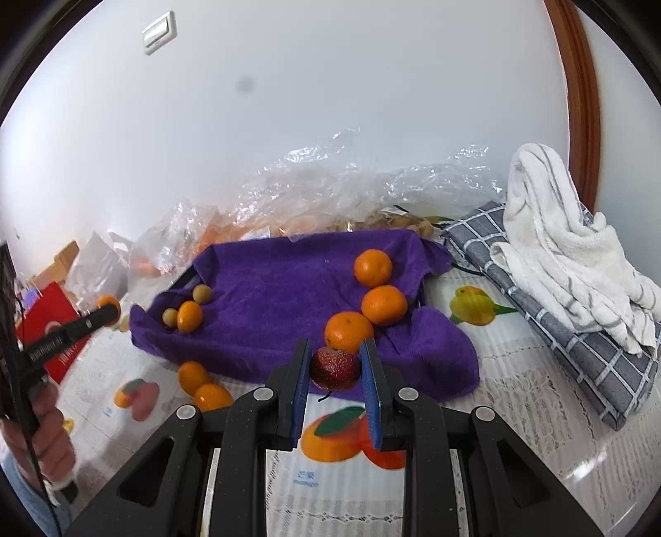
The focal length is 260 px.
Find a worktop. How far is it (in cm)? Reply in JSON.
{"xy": [517, 393], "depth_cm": 14.7}
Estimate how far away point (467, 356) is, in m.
0.17
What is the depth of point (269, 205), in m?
0.40
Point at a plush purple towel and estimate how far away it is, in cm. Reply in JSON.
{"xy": [289, 289], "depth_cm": 30.8}
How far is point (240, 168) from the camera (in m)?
0.42
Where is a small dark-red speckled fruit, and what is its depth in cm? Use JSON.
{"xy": [335, 369], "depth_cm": 10.8}
